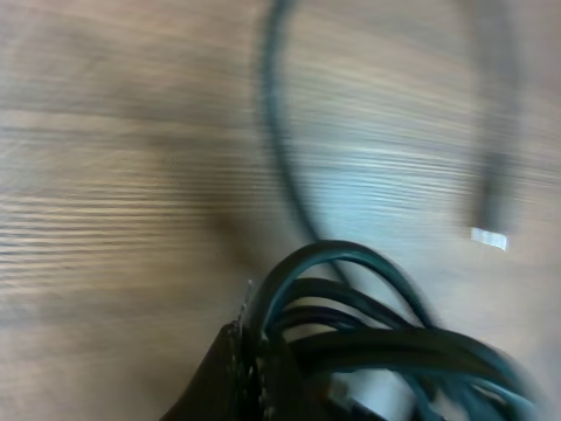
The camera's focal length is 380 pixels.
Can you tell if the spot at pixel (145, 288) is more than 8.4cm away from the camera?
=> Yes.
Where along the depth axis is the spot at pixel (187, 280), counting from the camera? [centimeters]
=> Around 12.1cm.
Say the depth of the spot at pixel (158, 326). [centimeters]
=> Around 11.8cm.
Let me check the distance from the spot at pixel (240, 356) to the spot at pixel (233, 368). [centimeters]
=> Around 1.1cm.
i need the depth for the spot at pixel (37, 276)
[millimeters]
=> Around 98mm.
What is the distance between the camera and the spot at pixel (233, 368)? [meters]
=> Around 0.070m.
